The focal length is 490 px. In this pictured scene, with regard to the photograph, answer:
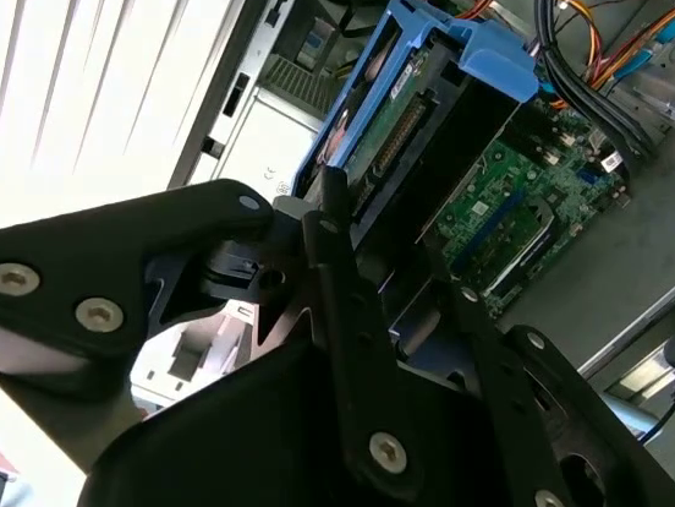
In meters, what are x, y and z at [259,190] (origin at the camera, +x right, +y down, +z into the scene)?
(-0.050, -0.041, 0.315)

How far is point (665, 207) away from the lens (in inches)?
15.78

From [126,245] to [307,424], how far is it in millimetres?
43

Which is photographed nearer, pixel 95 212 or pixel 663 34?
pixel 95 212

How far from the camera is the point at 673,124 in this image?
0.33 metres

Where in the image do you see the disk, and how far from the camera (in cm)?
(435, 96), 12.7 cm

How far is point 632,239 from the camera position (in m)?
0.42

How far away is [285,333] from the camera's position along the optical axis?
0.330ft

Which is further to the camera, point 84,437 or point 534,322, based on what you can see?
point 534,322

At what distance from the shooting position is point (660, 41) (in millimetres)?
337

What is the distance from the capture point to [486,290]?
437 millimetres

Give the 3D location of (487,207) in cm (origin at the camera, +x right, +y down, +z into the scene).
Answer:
(14.6, -4.5, 47.1)

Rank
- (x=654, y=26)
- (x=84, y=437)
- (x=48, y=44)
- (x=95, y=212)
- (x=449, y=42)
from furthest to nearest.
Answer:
1. (x=48, y=44)
2. (x=654, y=26)
3. (x=449, y=42)
4. (x=95, y=212)
5. (x=84, y=437)

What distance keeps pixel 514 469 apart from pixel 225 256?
7.1 centimetres

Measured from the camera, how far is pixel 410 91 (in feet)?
0.45

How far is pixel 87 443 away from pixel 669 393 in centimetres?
73.9

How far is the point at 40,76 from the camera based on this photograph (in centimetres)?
43.5

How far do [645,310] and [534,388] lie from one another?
11.75 inches
